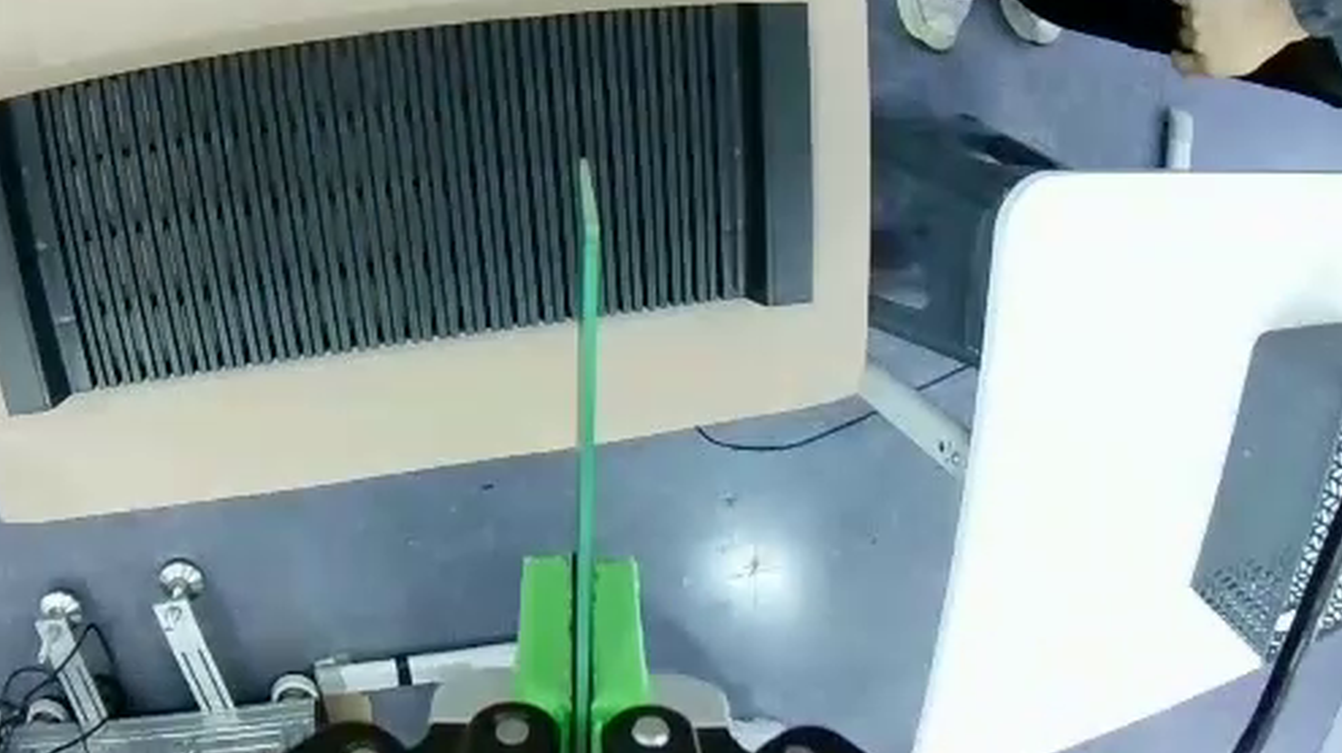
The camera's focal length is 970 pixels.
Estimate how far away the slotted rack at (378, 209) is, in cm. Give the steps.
True size ≈ 17.4 cm
Edge pixels: (370, 36), (414, 339)
Size in pixels = sqrt((414 - 370)^2 + (339 - 36)^2) = 306 px
Distance from the camera = focal length * true size / size in pixels = 970 * 17.4 / 306 = 55.2 cm
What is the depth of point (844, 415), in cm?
173.0
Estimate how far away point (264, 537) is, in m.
1.58
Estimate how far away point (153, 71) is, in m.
0.48
